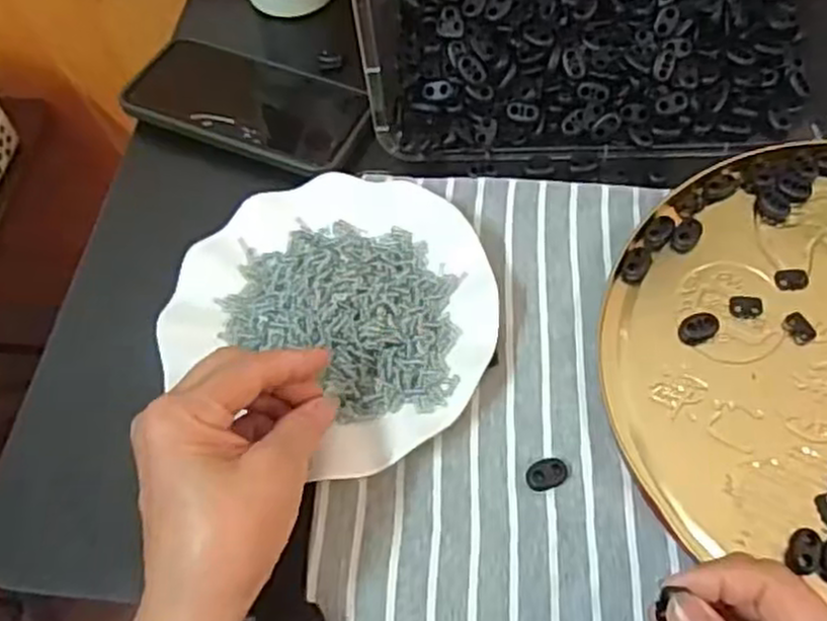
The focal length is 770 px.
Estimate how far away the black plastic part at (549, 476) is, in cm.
39.6
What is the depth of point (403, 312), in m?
0.422
